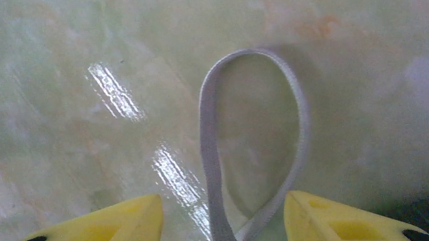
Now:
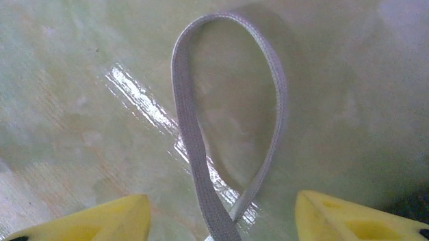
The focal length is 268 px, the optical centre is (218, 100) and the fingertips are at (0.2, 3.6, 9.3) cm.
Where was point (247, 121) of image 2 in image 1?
[264, 153]
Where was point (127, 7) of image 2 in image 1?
[162, 25]
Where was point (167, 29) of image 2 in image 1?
[199, 54]
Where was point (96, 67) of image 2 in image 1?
[117, 78]
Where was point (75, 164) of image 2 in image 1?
[75, 171]
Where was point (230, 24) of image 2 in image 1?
[265, 61]
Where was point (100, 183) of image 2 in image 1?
[98, 194]
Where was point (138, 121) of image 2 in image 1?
[152, 138]
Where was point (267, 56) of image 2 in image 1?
[295, 95]
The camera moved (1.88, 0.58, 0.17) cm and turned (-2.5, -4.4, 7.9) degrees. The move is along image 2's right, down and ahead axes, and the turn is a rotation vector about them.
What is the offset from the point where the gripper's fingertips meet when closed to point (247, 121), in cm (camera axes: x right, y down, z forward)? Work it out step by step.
Match in image 1: (264, 153)
Lens distortion: small
With the camera's turn undone = (264, 153) rotated by (2.5, 4.4, -7.9) degrees = (291, 133)
Parallax in x = 291 - 247 = 44 px
Pixels from centre = 291 - 218 = 73 px
Depth = (focal length * move right - pixels from centre * move ahead) / parallax = (268 * 1.88 - 73 * 0.17) / 44 = (503.84 - 12.41) / 44 = 491.43 / 44 = 11.2 cm
Right of the camera = (x - centre x) * depth / focal length = (247 - 218) * 11.2 / 268 = 1.2 cm
Down from the camera = (y - centre y) * depth / focal length = (121 - 100) * 11.2 / 268 = 0.9 cm
Offset = (right, down, depth) - fingertips = (1.2, 0.9, 11.2) - (0.2, 3.6, 9.3) = (1.0, -2.7, 1.9) cm
Between the fingers? no
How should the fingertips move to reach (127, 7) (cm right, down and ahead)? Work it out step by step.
Match in image 1: (162, 25)
Lens distortion: small
With the camera's turn undone = (162, 25) rotated by (2.5, 4.4, -7.9) degrees = (172, 20)
Parallax in x = 172 - 127 = 45 px
Pixels from centre = 172 - 218 = -46 px
Depth = (focal length * move right - pixels from centre * move ahead) / parallax = (268 * 1.88 - (-46) * 0.17) / 45 = (503.84 - (-7.82)) / 45 = 511.66 / 45 = 11.4 cm
Right of the camera = (x - centre x) * depth / focal length = (127 - 218) * 11.4 / 268 = -3.9 cm
Down from the camera = (y - centre y) * depth / focal length = (7 - 100) * 11.4 / 268 = -4.0 cm
Offset = (right, down, depth) - fingertips = (-3.9, -4.0, 11.4) - (0.2, 3.6, 9.3) = (-4.1, -7.6, 2.1) cm
Between the fingers? no
